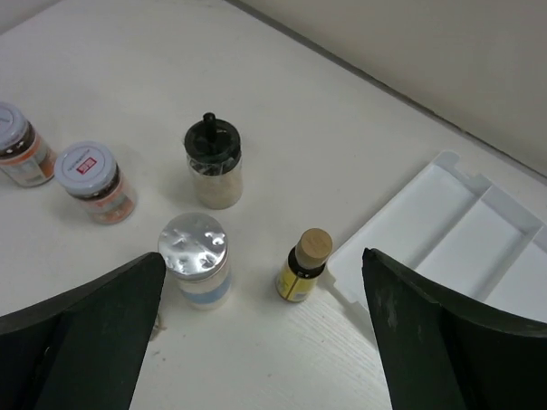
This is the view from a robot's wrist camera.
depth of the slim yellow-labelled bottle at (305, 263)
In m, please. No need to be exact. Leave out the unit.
0.32
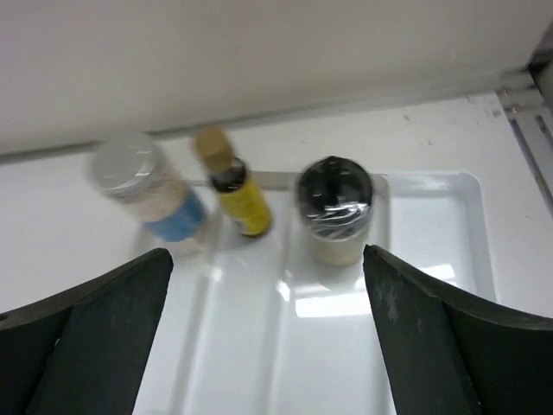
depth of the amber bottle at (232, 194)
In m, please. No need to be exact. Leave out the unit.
0.29
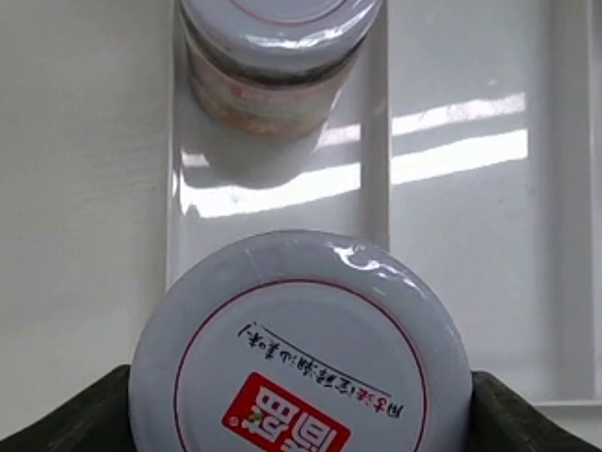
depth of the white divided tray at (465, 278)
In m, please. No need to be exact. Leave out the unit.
0.30
